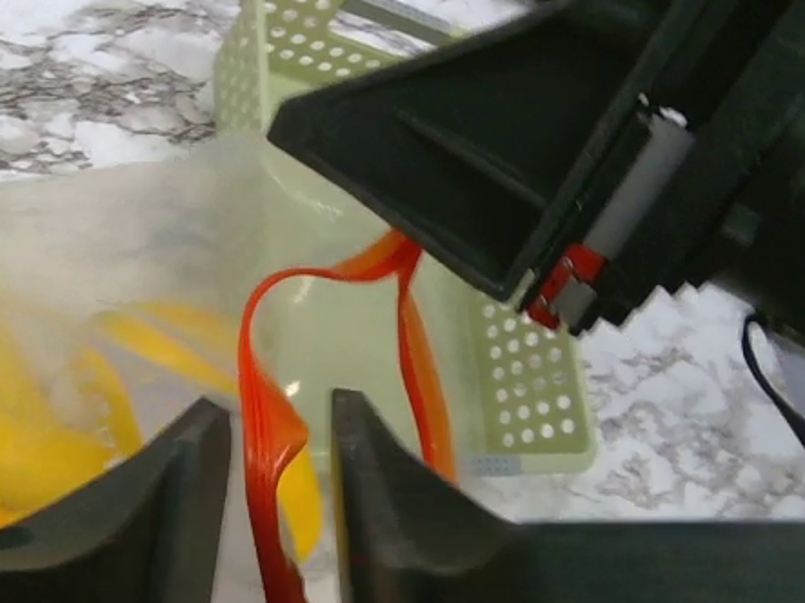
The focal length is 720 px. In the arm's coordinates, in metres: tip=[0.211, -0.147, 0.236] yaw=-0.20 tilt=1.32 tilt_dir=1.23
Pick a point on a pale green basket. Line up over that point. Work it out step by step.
Pale green basket: pixel (280, 51)
Spot straight below the gripper: (59, 527)
Offset right in the image: about 0.093 m
Offset up in the image: about 0.302 m
Image right, in the arm's axes = (cos(yaw), sin(yaw)) = (cos(-0.20), sin(-0.20)) = (0.980, -0.199)
Image up, in the arm's axes = (-sin(yaw), cos(yaw)) = (0.199, 0.980)
Move = offset right * image right + offset up * image up = 0.093 * (0.980, -0.199) + 0.302 * (0.199, 0.980) = (0.151, 0.277) m
New position = tip + move = (0.211, -0.147) + (0.151, 0.277) = (0.362, 0.130) m
Length of the move = sqrt(0.151^2 + 0.277^2) = 0.315 m
Lined up already (within 0.02 m)? 0.315 >= 0.02, so no
